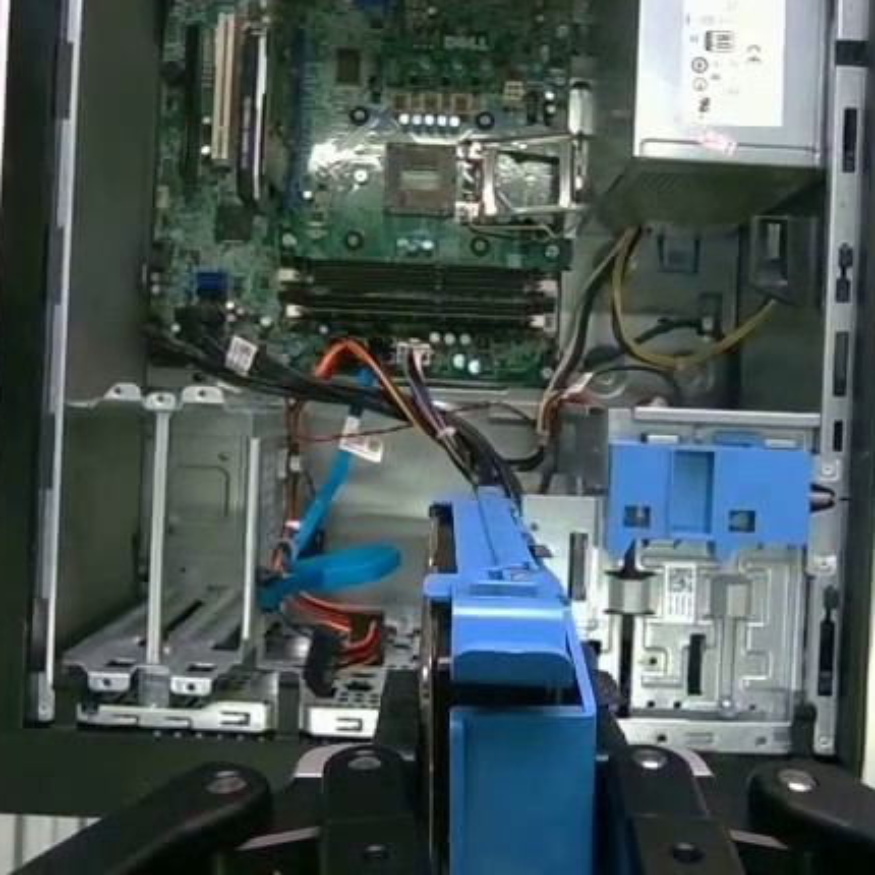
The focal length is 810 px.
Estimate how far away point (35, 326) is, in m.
0.322
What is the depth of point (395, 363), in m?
0.460
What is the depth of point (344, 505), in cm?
49.6
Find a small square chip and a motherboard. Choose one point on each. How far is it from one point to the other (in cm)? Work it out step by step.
Small square chip: at (420, 171), depth ≈ 47.9 cm
Motherboard: at (367, 171), depth ≈ 48.0 cm
Difference in the image plane ≈ 3.1 cm
Depth difference = 48.0 − 47.9 = 0.1 cm
Total distance = √(difference in the image plane² + depth difference²) = √(3.1² + 0.1²) = 3.1 cm
